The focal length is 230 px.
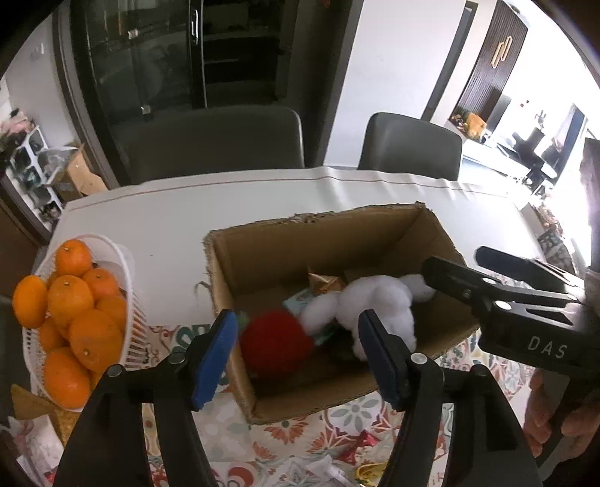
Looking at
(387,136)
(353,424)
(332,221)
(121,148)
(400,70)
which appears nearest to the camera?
(332,221)

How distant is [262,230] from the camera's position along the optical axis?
0.190 meters

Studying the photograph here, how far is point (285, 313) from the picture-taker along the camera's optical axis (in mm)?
234

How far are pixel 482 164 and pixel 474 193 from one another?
8.218ft

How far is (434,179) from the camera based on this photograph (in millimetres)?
520

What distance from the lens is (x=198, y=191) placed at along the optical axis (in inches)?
15.75

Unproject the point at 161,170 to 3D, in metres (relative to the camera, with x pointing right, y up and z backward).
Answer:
(-0.283, 0.176, -0.395)

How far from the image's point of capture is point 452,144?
522 mm

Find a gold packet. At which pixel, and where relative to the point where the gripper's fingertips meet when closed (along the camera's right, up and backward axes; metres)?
(324, 283), offset (0.032, 0.002, -0.135)

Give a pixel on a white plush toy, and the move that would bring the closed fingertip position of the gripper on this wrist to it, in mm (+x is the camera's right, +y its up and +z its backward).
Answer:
[368,304], offset (65, -11, -72)

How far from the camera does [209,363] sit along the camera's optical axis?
8.1 cm

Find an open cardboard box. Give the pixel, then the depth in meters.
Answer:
(379, 232), 0.252 meters

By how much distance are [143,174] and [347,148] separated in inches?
51.27

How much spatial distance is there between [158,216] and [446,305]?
0.466 meters

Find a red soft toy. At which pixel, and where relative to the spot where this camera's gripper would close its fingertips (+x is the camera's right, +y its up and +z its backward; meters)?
[276, 345], offset (-0.020, -0.052, -0.080)

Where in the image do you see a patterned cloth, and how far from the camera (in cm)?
[338, 423], 23.6 cm

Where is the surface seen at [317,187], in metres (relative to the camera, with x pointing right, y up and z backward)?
(0.039, 0.131, -0.438)

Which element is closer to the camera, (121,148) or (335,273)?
(335,273)

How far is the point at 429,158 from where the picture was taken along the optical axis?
21.01 inches

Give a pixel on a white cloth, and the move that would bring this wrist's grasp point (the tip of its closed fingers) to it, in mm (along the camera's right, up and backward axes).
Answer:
(225, 210), offset (-125, 112, -254)

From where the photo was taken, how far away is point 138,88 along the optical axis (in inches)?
31.15

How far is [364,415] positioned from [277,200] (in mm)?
376

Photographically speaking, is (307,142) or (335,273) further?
(307,142)
